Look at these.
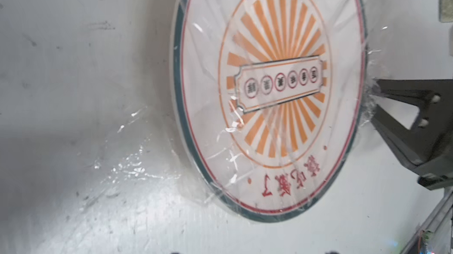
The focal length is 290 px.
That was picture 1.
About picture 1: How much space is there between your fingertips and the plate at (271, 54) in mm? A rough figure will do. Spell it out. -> One hundred twenty millimetres
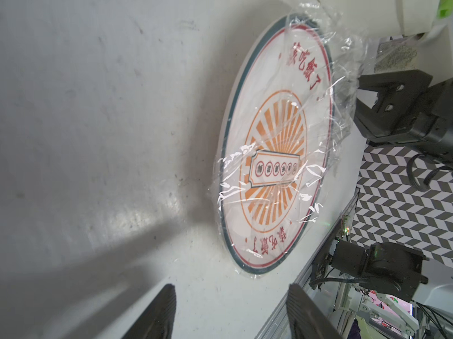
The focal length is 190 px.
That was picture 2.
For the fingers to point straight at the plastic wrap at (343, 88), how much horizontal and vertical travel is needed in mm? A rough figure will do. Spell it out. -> One hundred thirty-three millimetres to the right, seventy-four millimetres up
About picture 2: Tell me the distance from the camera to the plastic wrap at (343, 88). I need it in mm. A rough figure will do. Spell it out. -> One hundred ninety-three millimetres
